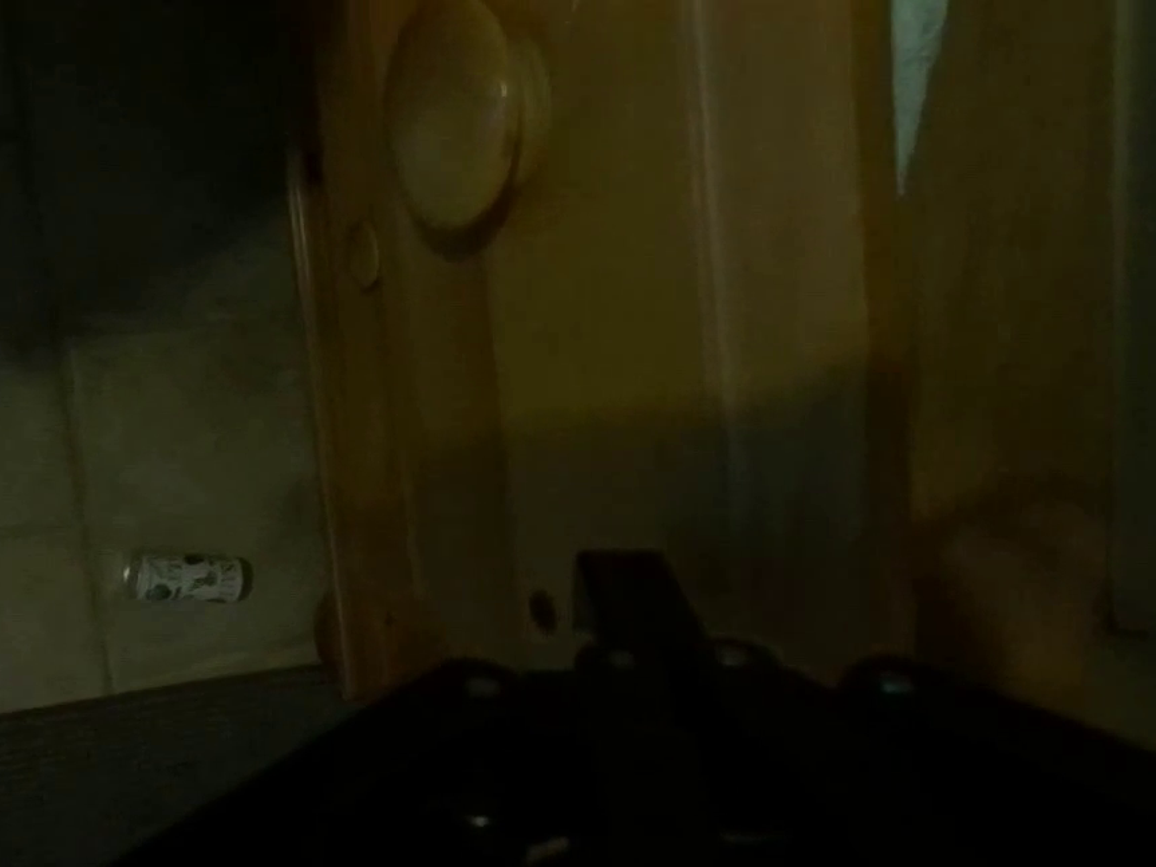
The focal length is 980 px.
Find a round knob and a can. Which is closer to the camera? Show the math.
Round knob: pixel (453, 121), depth ≈ 20.6 cm
Can: pixel (192, 576), depth ≈ 84.3 cm
Depths: 20.6 < 84.3
Closer: round knob
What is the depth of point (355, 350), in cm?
73.5
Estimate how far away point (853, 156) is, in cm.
15.8
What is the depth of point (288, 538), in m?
0.899
